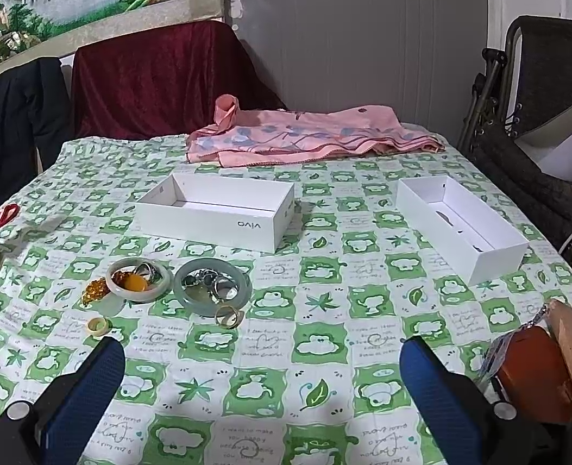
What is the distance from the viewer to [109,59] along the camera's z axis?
27.08 inches

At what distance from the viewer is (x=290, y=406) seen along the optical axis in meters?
0.216

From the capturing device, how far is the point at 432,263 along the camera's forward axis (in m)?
0.354

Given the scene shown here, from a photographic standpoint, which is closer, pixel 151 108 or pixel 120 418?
pixel 120 418

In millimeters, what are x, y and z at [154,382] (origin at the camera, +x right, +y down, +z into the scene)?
(-102, 117, 228)

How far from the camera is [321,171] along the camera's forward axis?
56.6 centimetres

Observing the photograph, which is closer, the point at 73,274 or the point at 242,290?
the point at 242,290

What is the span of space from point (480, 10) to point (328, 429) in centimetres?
111.8

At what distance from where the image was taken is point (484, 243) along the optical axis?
1.248 ft

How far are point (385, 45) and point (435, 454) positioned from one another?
0.965m

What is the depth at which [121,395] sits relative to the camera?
0.213m

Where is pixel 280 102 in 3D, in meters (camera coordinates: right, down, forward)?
(-0.013, -0.379, 0.927)

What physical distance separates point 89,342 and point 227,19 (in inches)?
35.80

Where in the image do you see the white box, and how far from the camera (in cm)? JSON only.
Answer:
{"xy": [215, 213], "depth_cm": 36.7}

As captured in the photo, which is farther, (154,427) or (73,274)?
(73,274)

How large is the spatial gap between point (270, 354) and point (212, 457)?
98mm

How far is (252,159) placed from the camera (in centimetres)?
58.9

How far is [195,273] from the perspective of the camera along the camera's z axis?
339 mm
